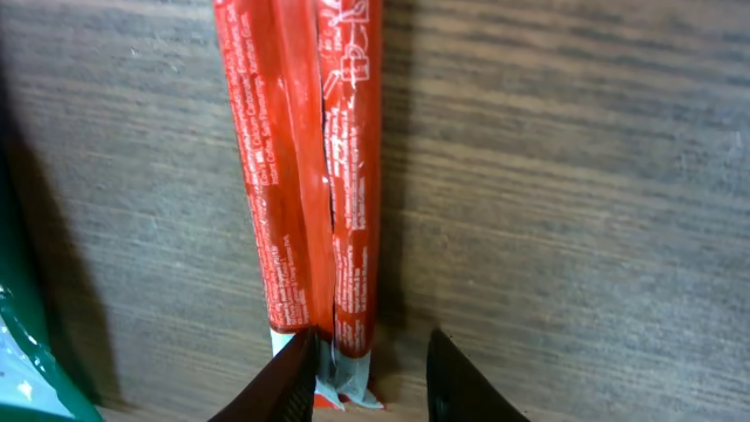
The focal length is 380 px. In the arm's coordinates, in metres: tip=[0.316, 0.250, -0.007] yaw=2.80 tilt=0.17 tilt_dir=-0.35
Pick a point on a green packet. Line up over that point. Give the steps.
Green packet: at (40, 394)
Spot straight below the gripper: (370, 349)
Offset right in the picture ≈ -0.107 m
Offset up in the picture ≈ -0.035 m
Picture right, in the arm's axes = (cos(yaw), sin(yaw)) = (cos(2.80), sin(2.80)) = (-0.942, 0.335)
Picture up, in the arm's axes = (-sin(yaw), cos(yaw)) = (-0.335, -0.942)
Move = offset right × picture right + offset up × picture up = -0.107 × (-0.942, 0.335) + (-0.035) × (-0.335, -0.942) = (0.113, -0.003) m
Target = tip + move = (0.316, 0.250) + (0.113, -0.003) = (0.429, 0.247) m
Length of the move = √(0.113² + (-0.003)²) = 0.113 m
Lined up before moving (within 0.02 m)? 0.113 ≥ 0.02, so no
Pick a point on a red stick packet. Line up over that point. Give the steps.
Red stick packet: at (300, 45)
Spot straight below the gripper: (370, 349)
Offset right in the picture ≈ -0.012 m
Offset up in the picture ≈ 0.070 m
Picture right, in the arm's axes = (cos(yaw), sin(yaw)) = (cos(2.80), sin(2.80)) = (-0.942, 0.335)
Picture up, in the arm's axes = (-sin(yaw), cos(yaw)) = (-0.335, -0.942)
Move = offset right × picture right + offset up × picture up = -0.012 × (-0.942, 0.335) + 0.070 × (-0.335, -0.942) = (-0.012, -0.070) m
Target = tip + move = (0.316, 0.250) + (-0.012, -0.070) = (0.304, 0.180) m
Length of the move = √((-0.012)² + (-0.070)²) = 0.071 m
Lined up before moving (within 0.02 m)? 0.071 ≥ 0.02, so no
